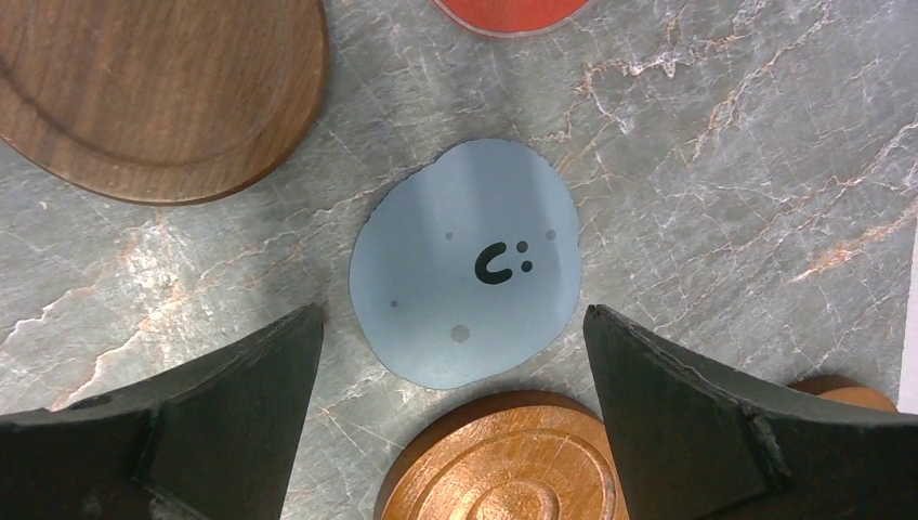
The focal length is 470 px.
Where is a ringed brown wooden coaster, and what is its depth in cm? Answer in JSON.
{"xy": [160, 92], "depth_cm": 12.2}
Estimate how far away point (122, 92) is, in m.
0.121
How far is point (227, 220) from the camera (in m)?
0.140
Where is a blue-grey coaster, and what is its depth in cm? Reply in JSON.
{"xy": [467, 257], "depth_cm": 16.1}
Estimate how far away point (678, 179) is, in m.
0.176
